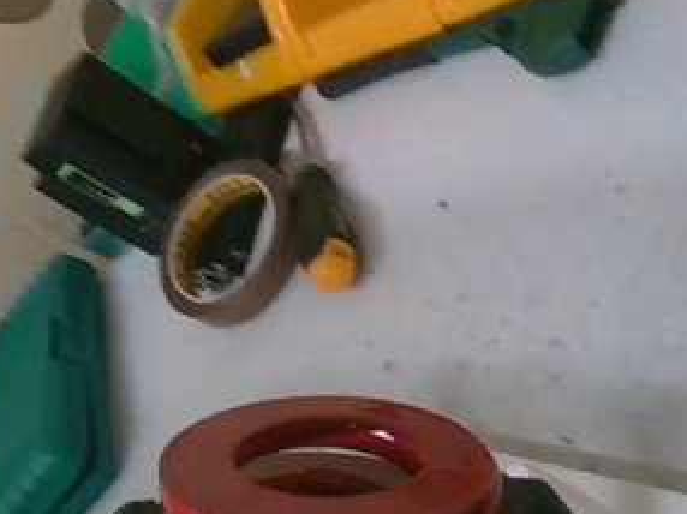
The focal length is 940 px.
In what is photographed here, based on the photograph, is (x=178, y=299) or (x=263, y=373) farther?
(x=178, y=299)

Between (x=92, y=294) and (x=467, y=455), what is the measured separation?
628 millimetres

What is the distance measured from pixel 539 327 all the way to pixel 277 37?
0.28 meters

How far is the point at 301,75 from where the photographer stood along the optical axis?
574mm

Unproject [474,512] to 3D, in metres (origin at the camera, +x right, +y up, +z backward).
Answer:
(0.011, -0.022, -0.082)

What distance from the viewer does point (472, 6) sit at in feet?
1.52

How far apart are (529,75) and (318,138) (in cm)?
16.6

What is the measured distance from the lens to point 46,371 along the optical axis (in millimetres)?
599

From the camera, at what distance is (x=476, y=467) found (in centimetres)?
9.1

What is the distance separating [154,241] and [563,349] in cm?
37.3

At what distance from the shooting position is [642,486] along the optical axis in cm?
30.0

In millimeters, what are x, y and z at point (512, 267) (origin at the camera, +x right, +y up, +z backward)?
(71, -4, -398)

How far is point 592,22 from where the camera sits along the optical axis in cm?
41.6

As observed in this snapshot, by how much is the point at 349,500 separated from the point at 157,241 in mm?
590

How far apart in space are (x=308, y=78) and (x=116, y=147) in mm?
138

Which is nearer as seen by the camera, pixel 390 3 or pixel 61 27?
pixel 390 3

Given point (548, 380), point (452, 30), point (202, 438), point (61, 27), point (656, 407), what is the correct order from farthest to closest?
1. point (61, 27)
2. point (452, 30)
3. point (548, 380)
4. point (656, 407)
5. point (202, 438)

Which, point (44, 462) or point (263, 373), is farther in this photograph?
point (44, 462)

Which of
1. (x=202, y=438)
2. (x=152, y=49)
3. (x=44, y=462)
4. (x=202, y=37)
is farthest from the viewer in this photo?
(x=152, y=49)

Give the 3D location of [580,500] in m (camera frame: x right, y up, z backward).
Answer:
(0.078, -0.080, -0.315)

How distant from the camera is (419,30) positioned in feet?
1.62

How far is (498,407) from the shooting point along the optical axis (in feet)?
1.20

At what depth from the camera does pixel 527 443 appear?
0.35m
